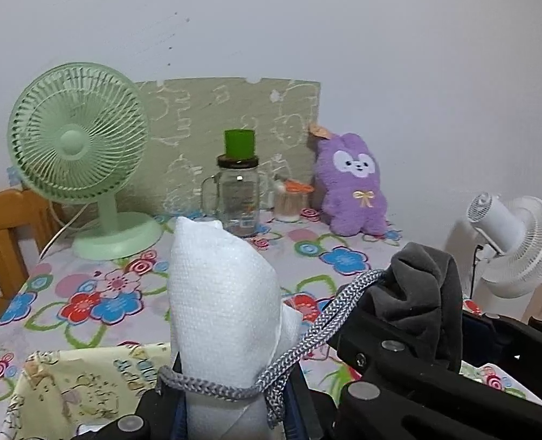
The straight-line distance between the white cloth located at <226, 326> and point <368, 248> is 53.4 cm.
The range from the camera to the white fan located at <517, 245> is 68.1 cm.
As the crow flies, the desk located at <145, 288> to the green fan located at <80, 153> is 21.4 cm.
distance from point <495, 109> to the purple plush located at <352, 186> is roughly 57.7 cm
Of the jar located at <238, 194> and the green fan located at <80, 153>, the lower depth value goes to the green fan.
